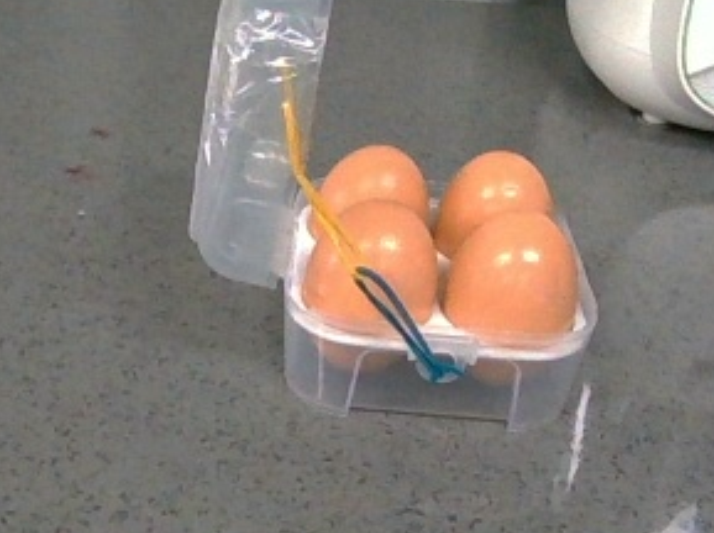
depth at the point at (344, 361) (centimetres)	31.1
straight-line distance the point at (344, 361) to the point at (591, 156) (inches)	10.4
